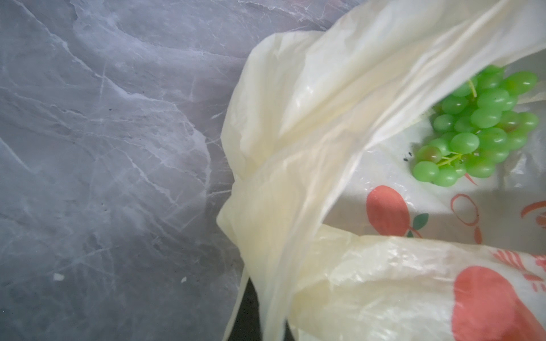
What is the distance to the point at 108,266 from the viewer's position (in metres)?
0.117

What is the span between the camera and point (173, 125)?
0.499ft

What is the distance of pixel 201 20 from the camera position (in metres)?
0.192

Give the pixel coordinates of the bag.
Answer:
(295,147)

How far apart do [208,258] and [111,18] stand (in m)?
0.214

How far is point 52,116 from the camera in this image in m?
0.137

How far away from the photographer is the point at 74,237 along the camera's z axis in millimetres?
118

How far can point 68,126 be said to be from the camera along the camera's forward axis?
0.137m

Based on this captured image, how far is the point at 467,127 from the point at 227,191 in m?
0.233

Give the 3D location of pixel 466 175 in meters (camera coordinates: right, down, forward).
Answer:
(0.216, 0.002, 0.202)

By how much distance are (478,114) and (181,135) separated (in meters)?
0.262

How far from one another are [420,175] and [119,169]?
259 mm

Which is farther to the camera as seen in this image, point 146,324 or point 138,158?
point 138,158

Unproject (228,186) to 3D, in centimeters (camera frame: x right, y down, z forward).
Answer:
(-2.7, 1.0, 14.6)

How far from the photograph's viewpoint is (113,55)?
161mm

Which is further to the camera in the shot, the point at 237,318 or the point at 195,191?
the point at 195,191

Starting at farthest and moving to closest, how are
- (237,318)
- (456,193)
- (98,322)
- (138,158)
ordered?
(456,193), (138,158), (98,322), (237,318)

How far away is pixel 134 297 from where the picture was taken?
0.115 meters
